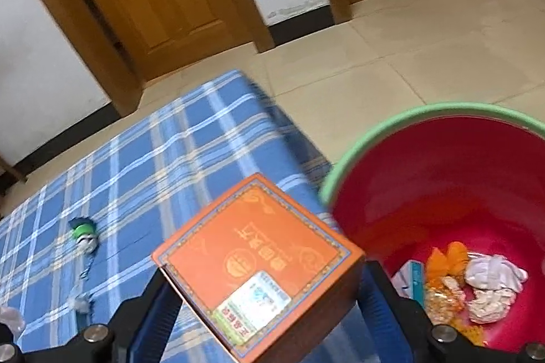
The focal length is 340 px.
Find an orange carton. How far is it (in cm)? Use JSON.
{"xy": [268, 279], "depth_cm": 8.5}
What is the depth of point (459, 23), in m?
1.310
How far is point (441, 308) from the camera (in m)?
0.333
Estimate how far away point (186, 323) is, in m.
0.215
